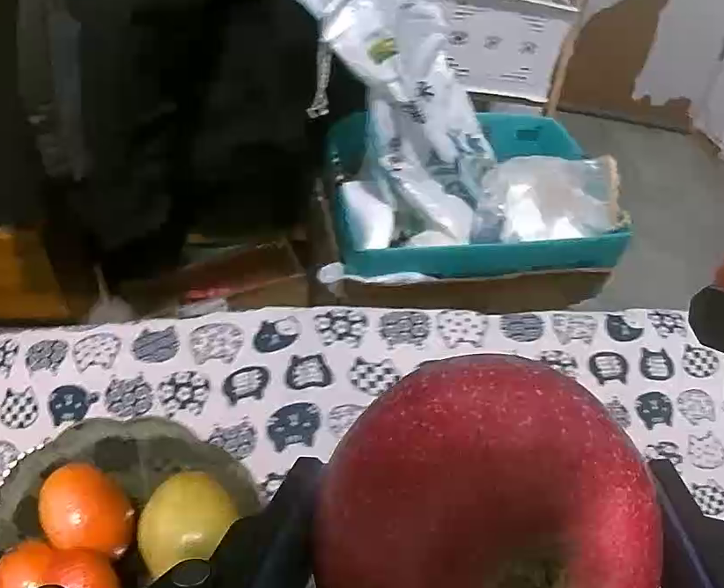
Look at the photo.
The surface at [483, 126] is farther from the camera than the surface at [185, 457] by 42.4 centimetres.
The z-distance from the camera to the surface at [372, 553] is 7.6 centimetres.
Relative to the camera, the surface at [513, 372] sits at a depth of 9.0 centimetres.
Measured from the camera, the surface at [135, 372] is 39.8 centimetres away.
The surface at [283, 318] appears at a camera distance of 43.3 centimetres.
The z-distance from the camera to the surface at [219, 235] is 85.1 centimetres.
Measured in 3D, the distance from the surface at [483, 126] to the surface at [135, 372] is 58.5 centimetres.
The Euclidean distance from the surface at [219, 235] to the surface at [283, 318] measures 46.5 centimetres.
